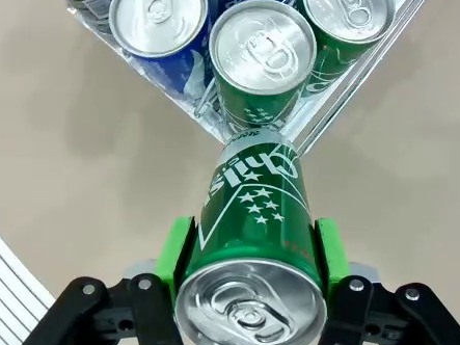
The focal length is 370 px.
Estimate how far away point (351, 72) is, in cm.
32.0
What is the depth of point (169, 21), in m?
0.179
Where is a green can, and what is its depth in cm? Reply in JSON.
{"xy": [249, 298], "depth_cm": 10.7}
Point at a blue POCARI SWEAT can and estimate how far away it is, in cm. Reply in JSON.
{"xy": [159, 9], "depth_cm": 17.9}
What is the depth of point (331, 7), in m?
0.180
